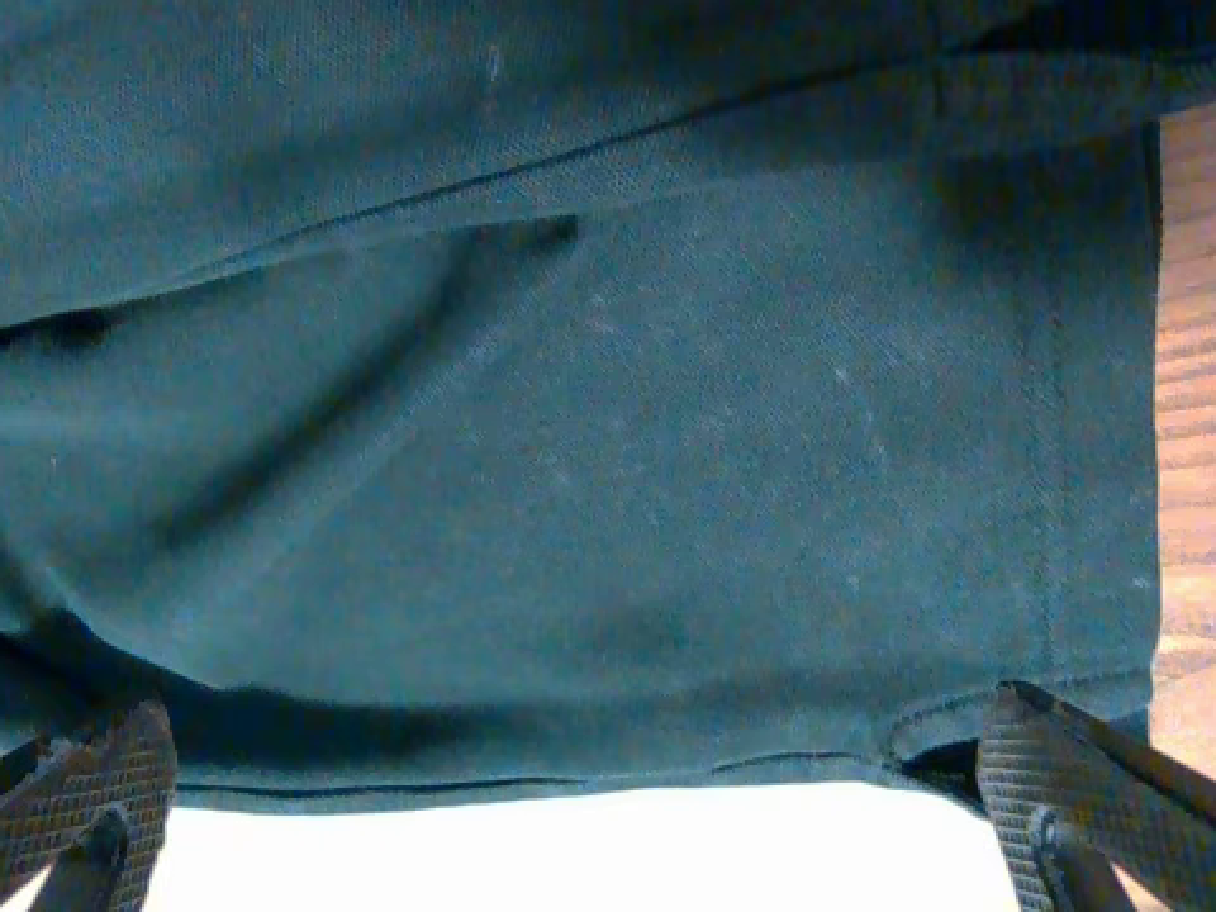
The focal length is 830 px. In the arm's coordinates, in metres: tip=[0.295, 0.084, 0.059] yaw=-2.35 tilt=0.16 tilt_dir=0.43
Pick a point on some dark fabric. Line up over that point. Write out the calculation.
Dark fabric: at (462, 383)
Going straight down, the gripper lands at: (624, 500)
Gap right in the picture ≈ -0.031 m
Gap up in the picture ≈ 0.023 m
Picture right, in the arm's axes = (cos(yaw), sin(yaw)) = (cos(-2.35), sin(-2.35)) = (-0.703, -0.711)
Picture up, in the arm's axes = (-sin(yaw), cos(yaw)) = (0.711, -0.703)
Move = gap right × picture right + gap up × picture up = -0.031 × (-0.703, -0.711) + 0.023 × (0.711, -0.703) = (0.038, 0.006) m
Target = tip + move = (0.295, 0.084) + (0.038, 0.006) = (0.333, 0.090) m
Distance to move = √(0.038² + 0.006²) = 0.038 m
Lined up already (within 0.02 m)? 0.038 ≥ 0.02, so no
